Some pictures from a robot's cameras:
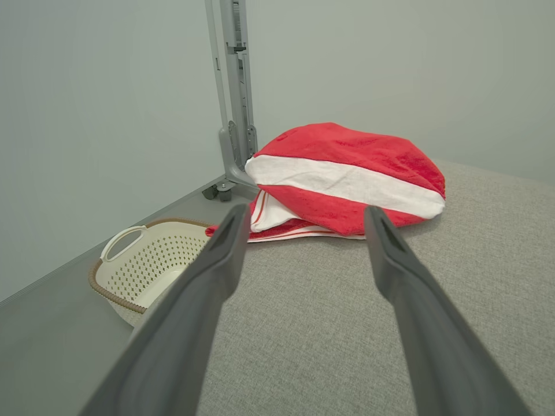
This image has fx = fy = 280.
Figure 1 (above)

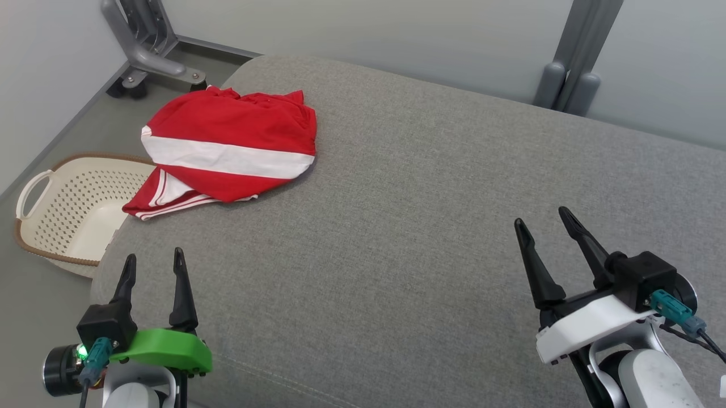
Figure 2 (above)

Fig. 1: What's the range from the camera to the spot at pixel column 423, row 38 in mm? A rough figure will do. 620
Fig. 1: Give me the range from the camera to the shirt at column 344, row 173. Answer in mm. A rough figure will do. 299
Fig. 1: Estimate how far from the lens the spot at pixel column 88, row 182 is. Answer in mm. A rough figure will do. 684
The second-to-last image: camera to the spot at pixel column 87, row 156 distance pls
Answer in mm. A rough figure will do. 663
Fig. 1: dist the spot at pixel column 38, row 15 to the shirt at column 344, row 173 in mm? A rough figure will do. 639
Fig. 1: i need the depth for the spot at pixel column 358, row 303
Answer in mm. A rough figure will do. 239
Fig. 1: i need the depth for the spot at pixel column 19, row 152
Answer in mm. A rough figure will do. 563
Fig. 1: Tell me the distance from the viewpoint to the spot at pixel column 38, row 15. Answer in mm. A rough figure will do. 512
